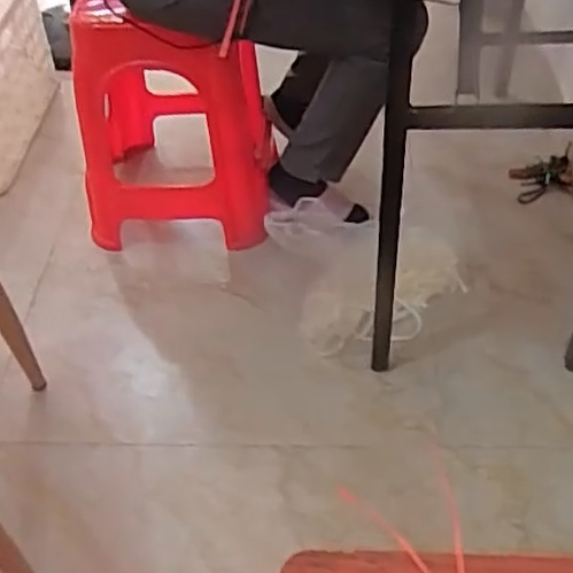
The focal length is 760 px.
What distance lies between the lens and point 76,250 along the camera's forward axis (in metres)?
1.695

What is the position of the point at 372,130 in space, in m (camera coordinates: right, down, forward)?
(0.180, -0.328, 1.616)

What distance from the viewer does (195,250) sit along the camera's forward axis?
1662mm

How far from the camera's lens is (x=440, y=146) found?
1788mm

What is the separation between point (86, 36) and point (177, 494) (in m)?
0.903

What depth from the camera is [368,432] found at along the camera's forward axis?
4.300 ft

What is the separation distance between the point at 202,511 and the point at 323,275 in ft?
1.692

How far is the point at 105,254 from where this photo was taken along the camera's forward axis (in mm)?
1673

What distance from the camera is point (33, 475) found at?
1.237 m

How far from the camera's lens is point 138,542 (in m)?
1.152

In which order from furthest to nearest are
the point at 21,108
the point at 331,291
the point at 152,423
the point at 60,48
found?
the point at 60,48 → the point at 21,108 → the point at 331,291 → the point at 152,423

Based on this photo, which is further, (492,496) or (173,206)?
(173,206)

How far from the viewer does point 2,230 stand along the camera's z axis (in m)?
1.806

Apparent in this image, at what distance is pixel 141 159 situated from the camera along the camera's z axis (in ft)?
6.392

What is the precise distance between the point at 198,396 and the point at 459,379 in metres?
0.476

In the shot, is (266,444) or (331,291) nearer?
(266,444)

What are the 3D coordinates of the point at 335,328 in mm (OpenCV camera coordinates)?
(94, 82, 1447)

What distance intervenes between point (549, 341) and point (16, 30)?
160.9 centimetres

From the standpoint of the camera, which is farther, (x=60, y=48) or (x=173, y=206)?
(x=60, y=48)

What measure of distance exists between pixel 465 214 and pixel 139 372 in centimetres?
82.8

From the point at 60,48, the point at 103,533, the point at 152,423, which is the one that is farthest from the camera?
the point at 60,48

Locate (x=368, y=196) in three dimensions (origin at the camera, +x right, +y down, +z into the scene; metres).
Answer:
(0.184, -0.202, 1.731)

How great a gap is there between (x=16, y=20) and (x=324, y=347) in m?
1.320
